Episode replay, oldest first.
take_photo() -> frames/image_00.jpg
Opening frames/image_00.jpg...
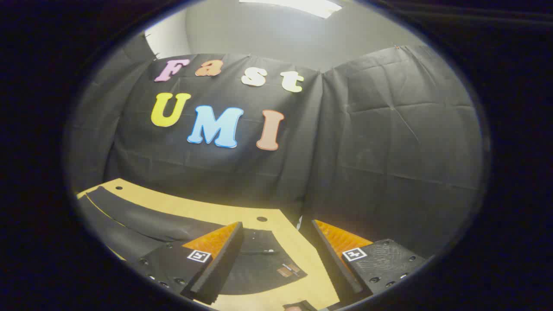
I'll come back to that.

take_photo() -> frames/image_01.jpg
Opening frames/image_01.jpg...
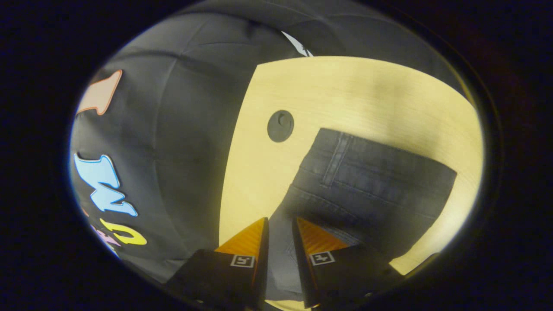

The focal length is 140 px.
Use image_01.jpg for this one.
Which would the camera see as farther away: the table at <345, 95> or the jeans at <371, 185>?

table

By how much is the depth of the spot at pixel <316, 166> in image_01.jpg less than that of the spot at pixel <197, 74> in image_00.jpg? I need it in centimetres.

66.1

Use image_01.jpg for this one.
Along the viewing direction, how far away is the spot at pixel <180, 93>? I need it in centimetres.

28.6

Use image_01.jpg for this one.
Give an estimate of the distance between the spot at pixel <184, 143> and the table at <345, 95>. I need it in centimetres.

41.9

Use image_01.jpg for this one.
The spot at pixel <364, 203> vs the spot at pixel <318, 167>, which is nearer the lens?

spot at pixel <364, 203>

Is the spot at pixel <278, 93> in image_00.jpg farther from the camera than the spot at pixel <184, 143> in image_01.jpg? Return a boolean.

true

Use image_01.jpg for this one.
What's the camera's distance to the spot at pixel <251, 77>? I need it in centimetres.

38.4

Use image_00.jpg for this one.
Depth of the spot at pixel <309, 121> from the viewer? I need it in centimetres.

102.3

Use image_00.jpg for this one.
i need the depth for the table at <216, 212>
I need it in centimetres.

57.7

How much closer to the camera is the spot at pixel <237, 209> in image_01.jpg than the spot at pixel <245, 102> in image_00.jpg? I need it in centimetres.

60.7

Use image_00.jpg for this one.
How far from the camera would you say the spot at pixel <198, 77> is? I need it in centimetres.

80.9

